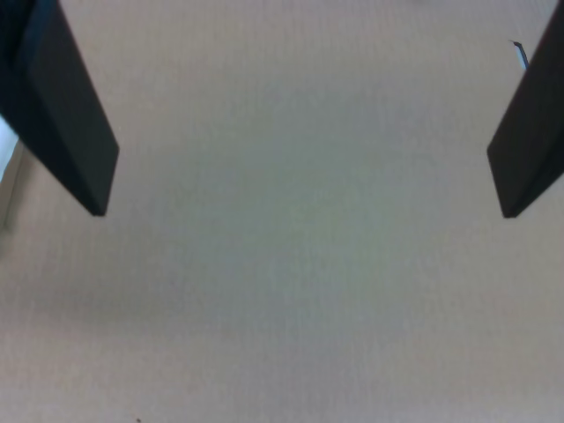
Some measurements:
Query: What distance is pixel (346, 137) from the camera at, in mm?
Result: 321 millimetres from the camera.
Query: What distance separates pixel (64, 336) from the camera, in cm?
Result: 22.4 centimetres from the camera.
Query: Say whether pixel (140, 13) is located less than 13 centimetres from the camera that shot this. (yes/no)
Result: No
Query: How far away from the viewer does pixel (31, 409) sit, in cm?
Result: That's 20.8 centimetres.
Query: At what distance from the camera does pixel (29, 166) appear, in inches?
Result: I'd estimate 10.1 inches.
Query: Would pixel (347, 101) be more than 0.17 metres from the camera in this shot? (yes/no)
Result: Yes
